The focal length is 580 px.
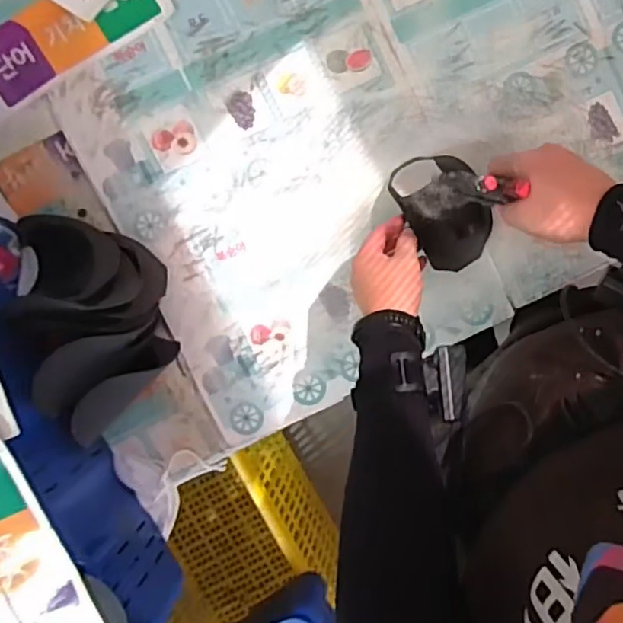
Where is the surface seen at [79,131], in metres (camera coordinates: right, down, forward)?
(-0.257, -0.221, 0.752)

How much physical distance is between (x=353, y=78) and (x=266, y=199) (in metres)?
0.180

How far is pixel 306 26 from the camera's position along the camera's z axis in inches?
26.62

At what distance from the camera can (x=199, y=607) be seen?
5.470 ft

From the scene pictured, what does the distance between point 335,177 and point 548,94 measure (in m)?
0.279

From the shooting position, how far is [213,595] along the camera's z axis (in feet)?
5.479

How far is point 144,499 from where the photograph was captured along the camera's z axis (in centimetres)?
83.5

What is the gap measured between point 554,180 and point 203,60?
18.05 inches

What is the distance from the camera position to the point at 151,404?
2.627 ft

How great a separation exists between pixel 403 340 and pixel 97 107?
472 millimetres

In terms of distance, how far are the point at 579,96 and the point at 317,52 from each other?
322 mm

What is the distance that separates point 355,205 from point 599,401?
1.276 feet

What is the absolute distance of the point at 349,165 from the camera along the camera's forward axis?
0.697m

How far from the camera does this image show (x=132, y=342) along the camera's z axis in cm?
73.6

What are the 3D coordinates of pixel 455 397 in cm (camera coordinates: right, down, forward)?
(13.9, 7.6, 53.6)

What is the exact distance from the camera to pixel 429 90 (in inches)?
26.11

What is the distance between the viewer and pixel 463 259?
672 mm

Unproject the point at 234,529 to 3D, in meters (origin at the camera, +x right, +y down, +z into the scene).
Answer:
(-0.156, 0.531, 1.655)
